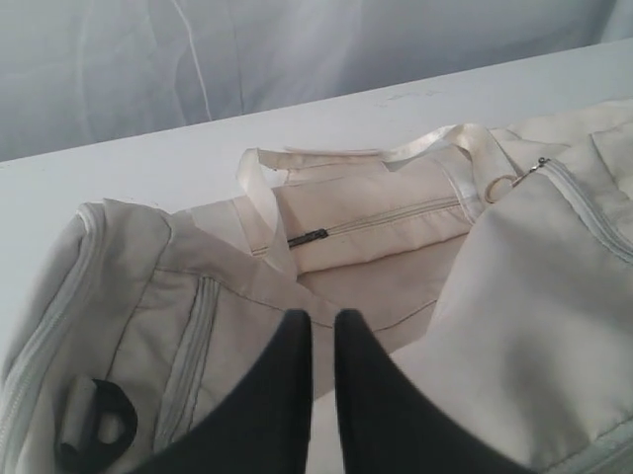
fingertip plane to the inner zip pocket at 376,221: 0.322 meters
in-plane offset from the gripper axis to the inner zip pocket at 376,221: right: 0.054 meters, down: 0.093 meters
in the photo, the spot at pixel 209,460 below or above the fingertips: below
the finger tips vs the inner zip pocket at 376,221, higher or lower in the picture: lower
